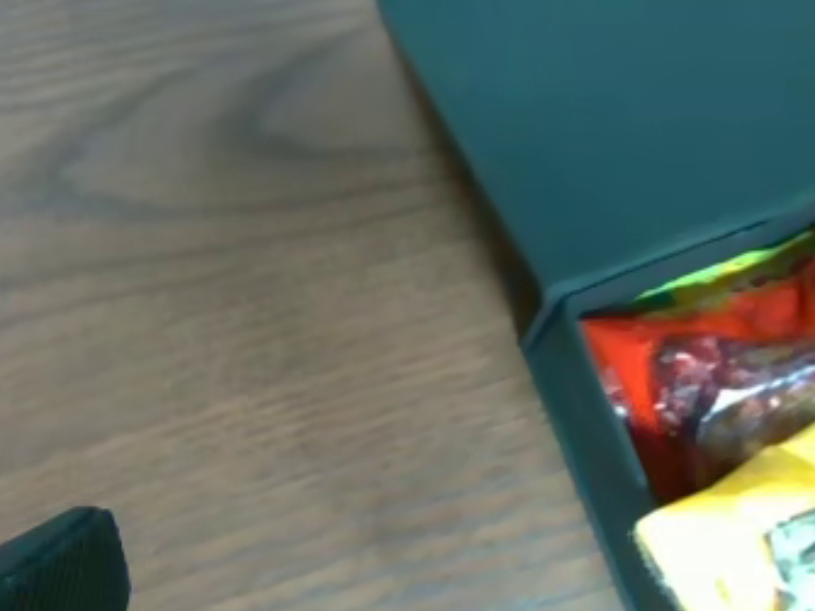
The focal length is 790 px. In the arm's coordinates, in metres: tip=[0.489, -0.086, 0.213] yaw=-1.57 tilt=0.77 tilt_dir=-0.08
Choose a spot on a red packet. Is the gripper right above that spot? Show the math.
Red packet: at (791, 334)
Going straight down, the gripper lands at: (428, 535)
Offset right in the image ~ 0.127 m
Offset up in the image ~ 0.070 m
Image right, in the arm's axes = (cos(yaw), sin(yaw)) = (cos(-1.57), sin(-1.57)) = (0.001, -1.000)
Image up, in the arm's axes = (-sin(yaw), cos(yaw)) = (1.000, 0.001)
Move = offset right * image right + offset up * image up = 0.127 * (0.001, -1.000) + 0.070 * (1.000, 0.001) = (0.070, -0.127) m
Goal = tip + move = (0.489, -0.086) + (0.070, -0.127) = (0.559, -0.213) m
Length of the move = sqrt(0.070**2 + (-0.127)**2) = 0.145 m
Lined up (within 0.02 m)? 0.145 >= 0.02, so no
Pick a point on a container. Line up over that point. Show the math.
Container: at (694, 54)
Going straight down, the gripper lands at: (428, 535)
Offset right in the image ~ 0.100 m
Offset up in the image ~ 0.185 m
Image right, in the arm's axes = (cos(yaw), sin(yaw)) = (cos(-1.57), sin(-1.57)) = (0.001, -1.000)
Image up, in the arm's axes = (-sin(yaw), cos(yaw)) = (1.000, 0.001)
Move = offset right * image right + offset up * image up = 0.100 * (0.001, -1.000) + 0.185 * (1.000, 0.001) = (0.185, -0.100) m
Goal = tip + move = (0.489, -0.086) + (0.185, -0.100) = (0.674, -0.186) m
Length of the move = sqrt(0.185**2 + (-0.100)**2) = 0.210 m
Already lined up (within 0.02 m)? 0.210 >= 0.02, so no
